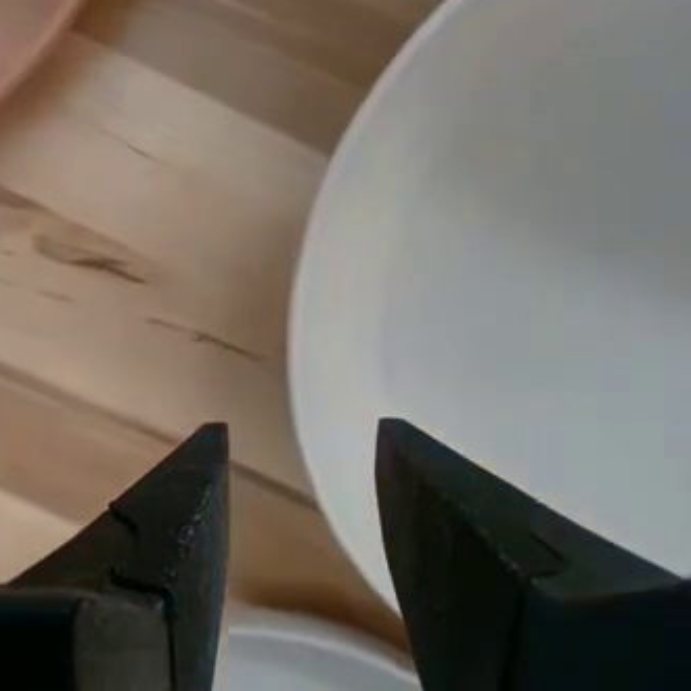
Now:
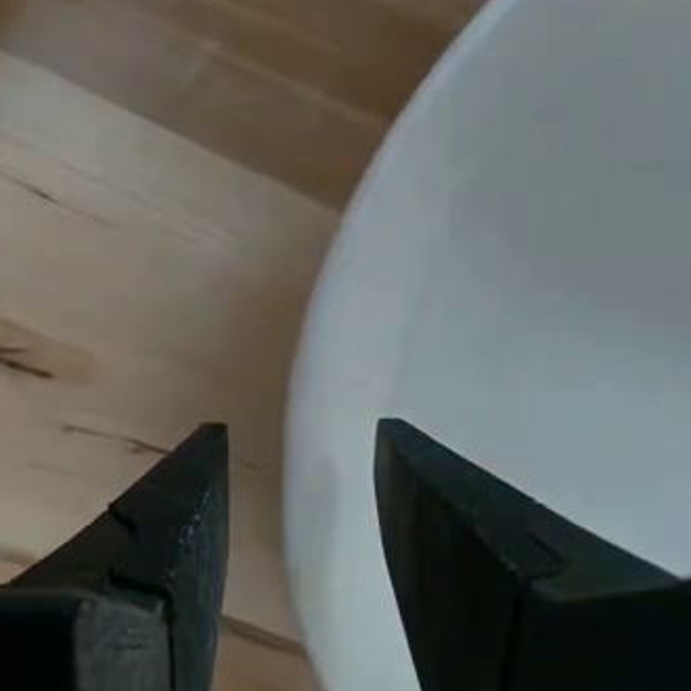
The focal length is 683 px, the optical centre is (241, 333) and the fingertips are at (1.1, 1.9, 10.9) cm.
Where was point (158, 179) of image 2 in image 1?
[222, 143]
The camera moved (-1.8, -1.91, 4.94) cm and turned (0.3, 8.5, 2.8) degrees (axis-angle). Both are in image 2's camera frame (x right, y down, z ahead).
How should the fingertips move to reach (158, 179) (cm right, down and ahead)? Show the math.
Match in image 1: (222, 143)
Lens distortion: small
Without the rotation = (222, 143) rotated by (-0.3, -8.5, -2.8) degrees = (110, 147)
Disparity in x = 110 - 158 = -48 px
Pixels from centre = 110 - 241 = -131 px
Depth = (focal length * move right - pixels from centre * move ahead) / disparity = (683 * (-1.8) - (-131) * 4.94) / (-48) = (-1229.4 - (-647.14)) / (-48) = -582.26 / (-48) = 12.1 cm
Right of the camera = (x - centre x) * depth / focal length = (158 - 241) * 12.1 / 683 = -1.5 cm
Down from the camera = (y - centre y) * depth / focal length = (179 - 333) * 12.1 / 683 = -2.7 cm
From the fingertips = (right, down, depth) - fingertips = (-1.5, -2.7, 12.1) - (1.1, 1.9, 10.9) = (-2.6, -4.6, 1.2) cm
Would closing now pinch that exact spot? no
